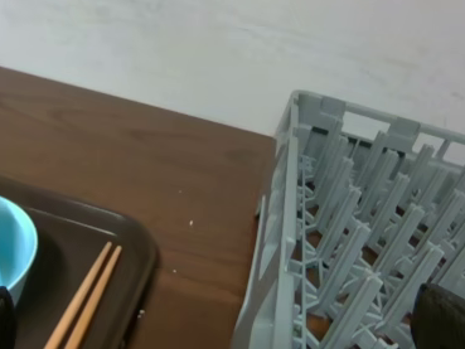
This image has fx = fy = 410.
distance from fingertips to the grey rack located at (397, 262) (cm): 32.0
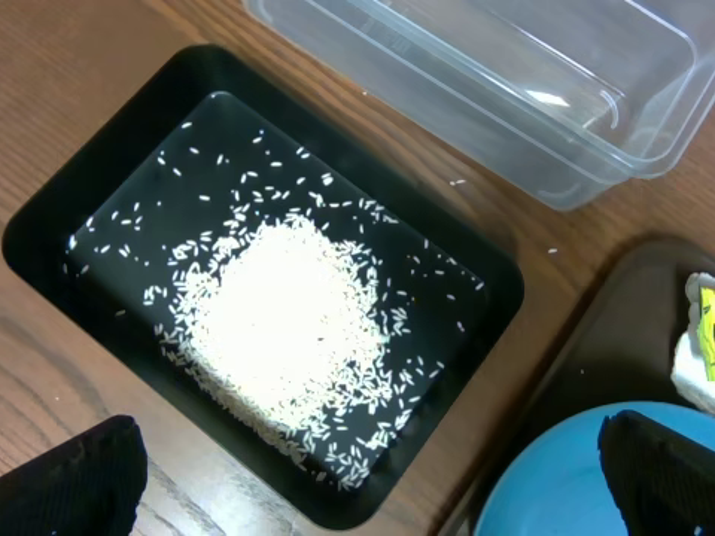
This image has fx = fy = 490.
distance from fingertips to the black tray located at (55, 224) (cm): 29.7
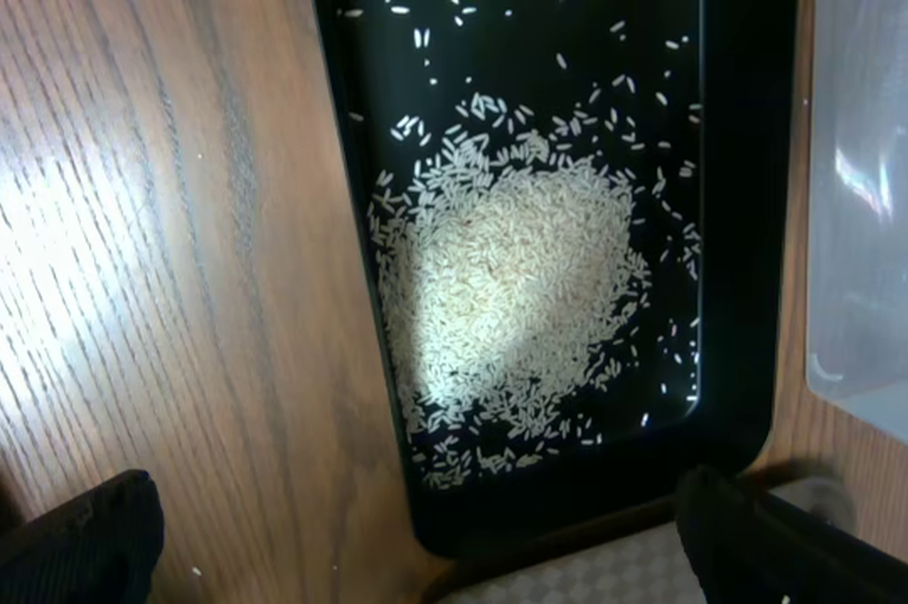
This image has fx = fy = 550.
distance from fingertips to the rice located at (521, 286) (cm): 17.9
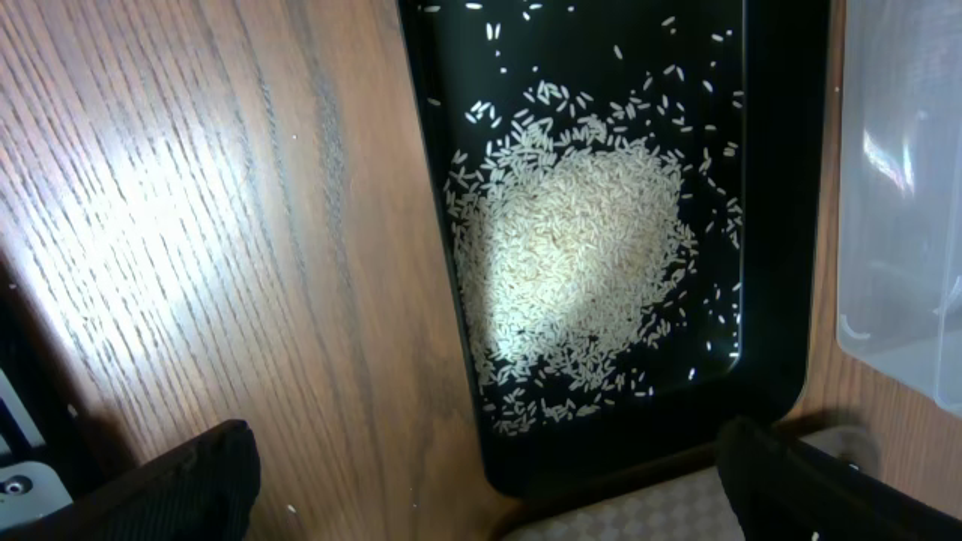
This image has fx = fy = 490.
distance from fingertips to the black tray located at (788, 151) (cm): 23.9
